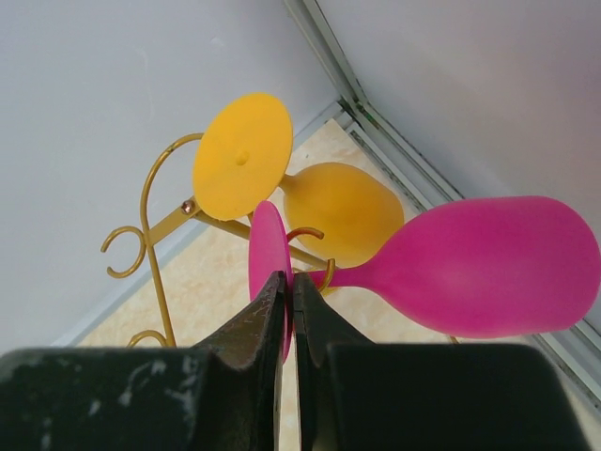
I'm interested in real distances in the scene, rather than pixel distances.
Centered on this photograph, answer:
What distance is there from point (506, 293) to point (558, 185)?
15.2 cm

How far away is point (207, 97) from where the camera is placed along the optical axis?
512 mm

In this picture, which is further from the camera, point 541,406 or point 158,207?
point 158,207

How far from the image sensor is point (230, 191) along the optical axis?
0.670 feet

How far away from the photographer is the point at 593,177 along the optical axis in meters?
0.221

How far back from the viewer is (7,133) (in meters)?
0.422

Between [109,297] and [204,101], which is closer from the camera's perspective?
[204,101]

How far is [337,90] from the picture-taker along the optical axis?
0.606 metres

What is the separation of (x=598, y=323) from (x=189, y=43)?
22.00 inches

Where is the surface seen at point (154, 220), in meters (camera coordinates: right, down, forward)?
(-0.256, -0.014, 0.643)

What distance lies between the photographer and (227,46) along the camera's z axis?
47.1 centimetres

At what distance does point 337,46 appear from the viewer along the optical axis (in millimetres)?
516

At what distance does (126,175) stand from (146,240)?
35.1 centimetres

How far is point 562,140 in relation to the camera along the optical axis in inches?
8.64

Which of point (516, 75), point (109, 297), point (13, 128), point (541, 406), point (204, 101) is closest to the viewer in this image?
point (541, 406)

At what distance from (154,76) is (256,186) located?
1.139 feet

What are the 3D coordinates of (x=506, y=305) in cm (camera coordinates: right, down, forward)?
(9.2, 3.4, 16.2)
